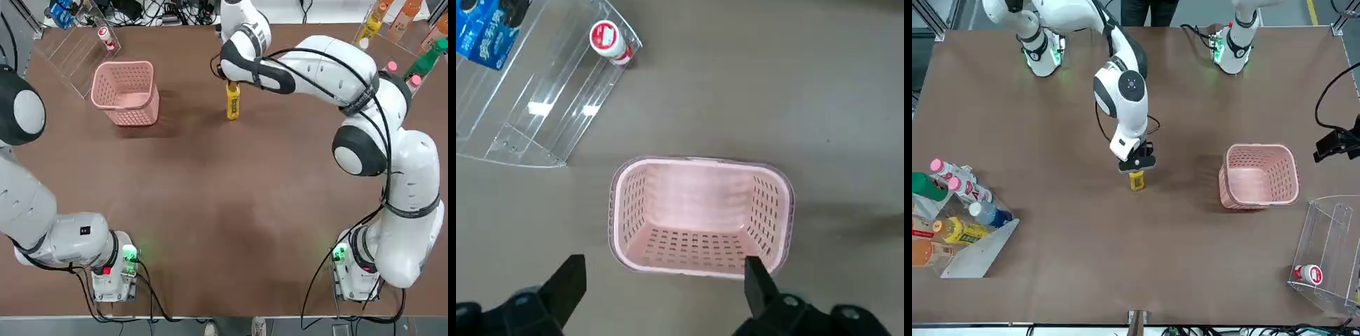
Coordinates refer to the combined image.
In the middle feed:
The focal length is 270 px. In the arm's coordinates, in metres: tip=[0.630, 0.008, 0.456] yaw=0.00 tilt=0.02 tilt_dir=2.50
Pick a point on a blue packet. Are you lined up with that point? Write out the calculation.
Blue packet: at (488, 39)
Where the gripper would land: (684, 171)
Gap right in the picture ≈ -0.248 m
Gap up in the picture ≈ 0.201 m
Picture right, in the arm's axes = (cos(yaw), sin(yaw)) = (cos(0.00), sin(0.00)) = (1.000, 0.000)
Picture up, in the arm's axes = (-sin(yaw), cos(yaw)) = (0.000, 1.000)
Move = gap right · picture right + gap up · picture up = -0.248 · (1.000, 0.000) + 0.201 · (0.000, 1.000) = (-0.248, 0.201) m
Goal = tip + move = (0.630, 0.008) + (-0.248, 0.201) = (0.382, 0.209) m
Distance to move = √((-0.248)² + 0.201²) = 0.319 m
Lined up (within 0.02 m)? 0.319 ≥ 0.02, so no
